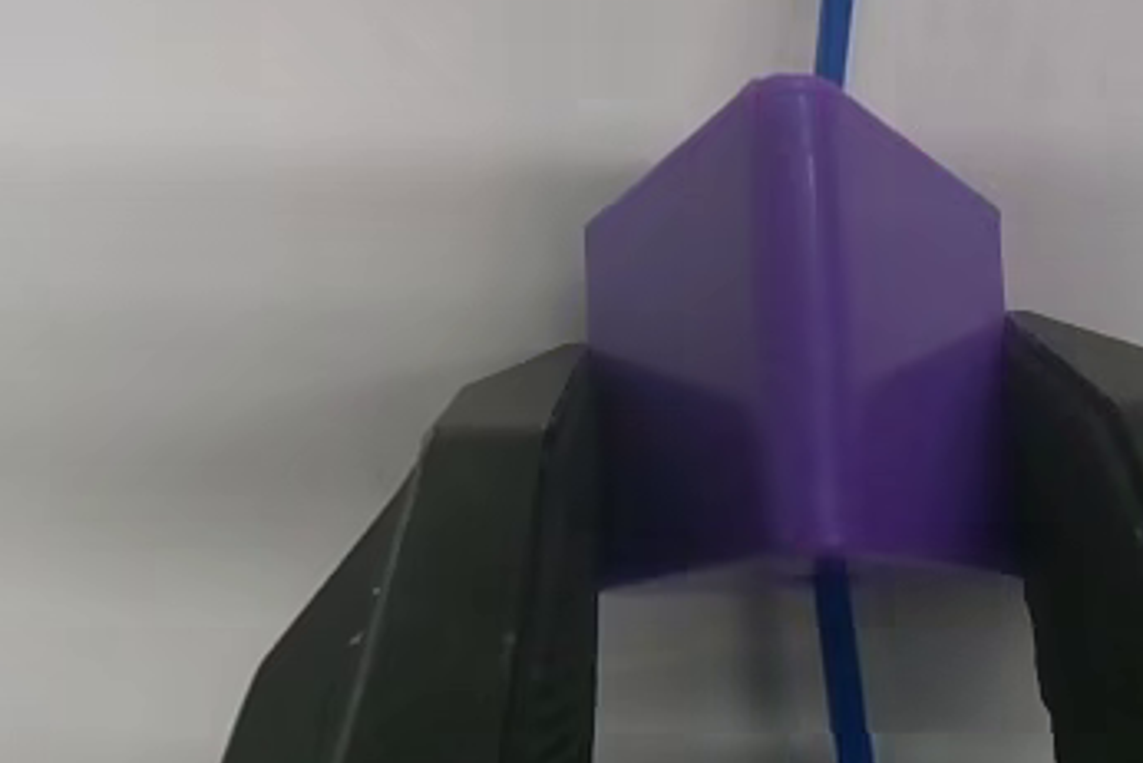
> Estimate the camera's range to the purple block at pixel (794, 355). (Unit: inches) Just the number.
3.0
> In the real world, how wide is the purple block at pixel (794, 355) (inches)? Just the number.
1.2
